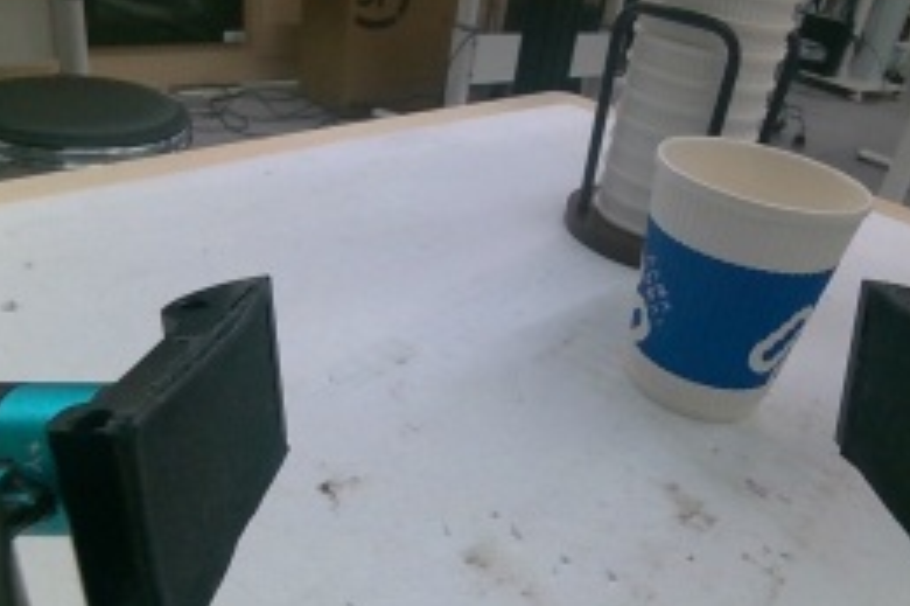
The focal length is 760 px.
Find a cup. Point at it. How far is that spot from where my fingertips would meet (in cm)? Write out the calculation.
Where the fingertips would meet: at (559, 364), depth ≈ 11.4 cm
Cup: at (757, 211), depth ≈ 24.5 cm
Ahead = object depth − fingertip depth = 24.5 − 11.4 = 13.1 cm
Right of the fingertips ≈ 7.5 cm
Down from the fingertips ≈ -4.1 cm
Distance = √(ahead² + right² + down²) = √(13.1² + 7.5² + (-4.1)²) = 15.6 cm
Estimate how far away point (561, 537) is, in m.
0.231
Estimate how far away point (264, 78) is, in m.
2.898
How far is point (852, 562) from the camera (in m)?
0.240
